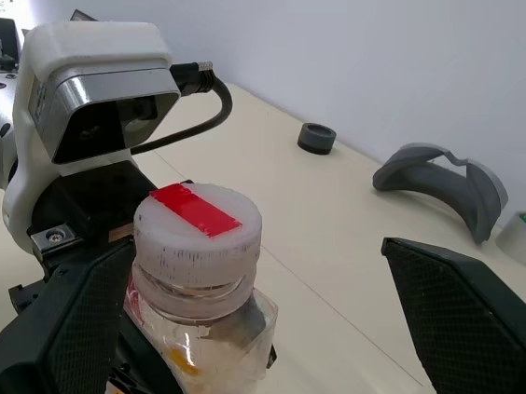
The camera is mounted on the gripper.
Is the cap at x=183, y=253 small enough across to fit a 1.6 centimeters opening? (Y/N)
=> N
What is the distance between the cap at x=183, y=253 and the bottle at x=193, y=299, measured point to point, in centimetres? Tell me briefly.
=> roughly 1.7 centimeters
